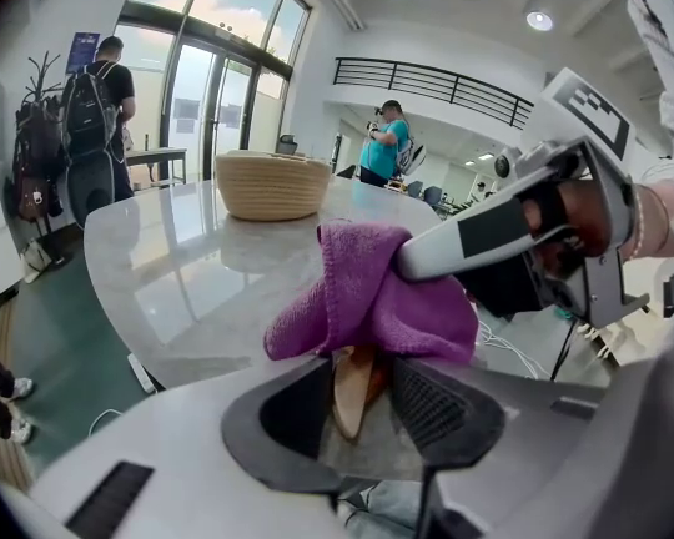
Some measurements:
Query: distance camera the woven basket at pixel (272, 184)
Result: 25.3 cm.
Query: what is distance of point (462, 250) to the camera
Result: 8.7 cm.
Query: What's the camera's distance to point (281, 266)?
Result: 19.6 cm.
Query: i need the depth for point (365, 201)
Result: 58.1 cm.
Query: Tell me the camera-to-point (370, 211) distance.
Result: 47.4 cm.
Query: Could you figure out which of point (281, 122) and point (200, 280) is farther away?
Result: Point (281, 122).
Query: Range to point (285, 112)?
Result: 347.8 cm.
